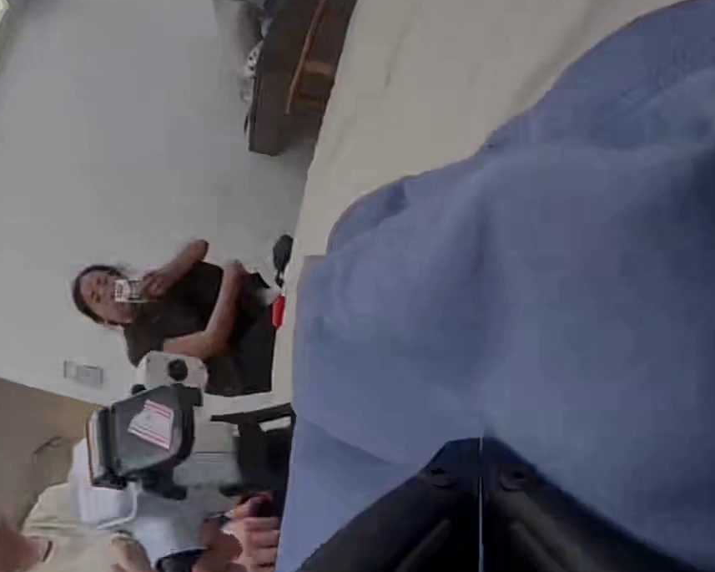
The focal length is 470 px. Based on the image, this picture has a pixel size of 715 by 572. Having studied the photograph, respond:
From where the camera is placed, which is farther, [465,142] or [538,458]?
[465,142]

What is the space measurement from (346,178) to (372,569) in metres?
0.501

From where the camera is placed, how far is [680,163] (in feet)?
0.208

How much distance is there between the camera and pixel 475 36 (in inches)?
8.98

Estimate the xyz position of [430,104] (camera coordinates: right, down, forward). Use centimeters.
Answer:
(4.3, -11.3, 28.1)

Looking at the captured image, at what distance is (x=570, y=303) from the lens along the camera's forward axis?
0.086 meters

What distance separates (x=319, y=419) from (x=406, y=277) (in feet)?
0.256

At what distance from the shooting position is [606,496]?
7.3cm

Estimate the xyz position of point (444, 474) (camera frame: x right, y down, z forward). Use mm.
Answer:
(16, 38, 91)

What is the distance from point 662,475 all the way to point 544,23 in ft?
0.548

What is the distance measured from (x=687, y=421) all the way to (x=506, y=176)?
0.067 metres

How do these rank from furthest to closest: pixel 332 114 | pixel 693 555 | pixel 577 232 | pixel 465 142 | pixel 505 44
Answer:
pixel 332 114 > pixel 465 142 > pixel 505 44 > pixel 577 232 > pixel 693 555

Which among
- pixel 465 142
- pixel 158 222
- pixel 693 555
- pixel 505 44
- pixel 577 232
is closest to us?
pixel 693 555

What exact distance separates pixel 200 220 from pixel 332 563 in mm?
2461

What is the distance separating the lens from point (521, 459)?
0.302 ft

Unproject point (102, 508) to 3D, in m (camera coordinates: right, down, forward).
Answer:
(-0.169, 0.138, 0.262)

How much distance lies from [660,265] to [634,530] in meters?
0.048

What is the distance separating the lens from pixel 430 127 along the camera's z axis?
10.73 inches

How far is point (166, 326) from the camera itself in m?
1.467

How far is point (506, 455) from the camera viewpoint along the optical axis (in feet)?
0.312

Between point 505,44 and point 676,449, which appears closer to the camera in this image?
point 676,449

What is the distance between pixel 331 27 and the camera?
1510 millimetres

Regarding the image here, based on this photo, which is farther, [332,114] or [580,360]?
[332,114]
